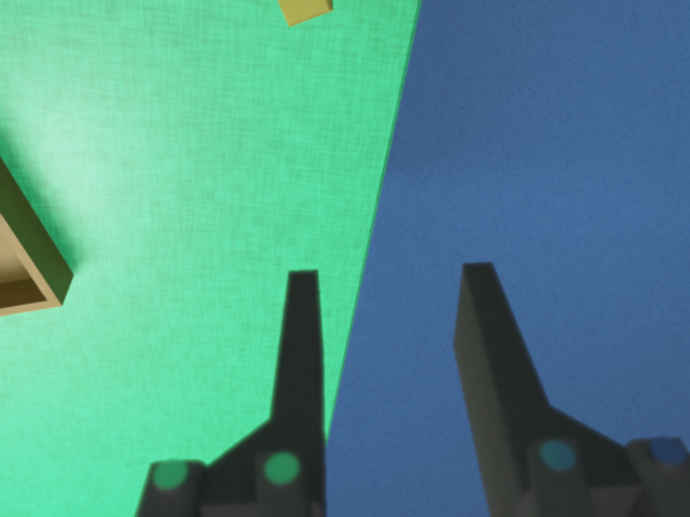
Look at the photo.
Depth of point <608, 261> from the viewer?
By my estimate, point <608, 261> is 1.43 meters from the camera.

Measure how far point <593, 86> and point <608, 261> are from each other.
From point <593, 86> to point <608, 261> it is 0.43 meters.

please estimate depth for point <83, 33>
By my estimate, point <83, 33> is 0.28 meters from the camera.

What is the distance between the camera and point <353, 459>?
The range from the camera to point <353, 459> is 1.90 meters.

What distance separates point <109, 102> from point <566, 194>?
In the real scene, point <109, 102> and point <566, 194> are separated by 1.14 meters, point to point.

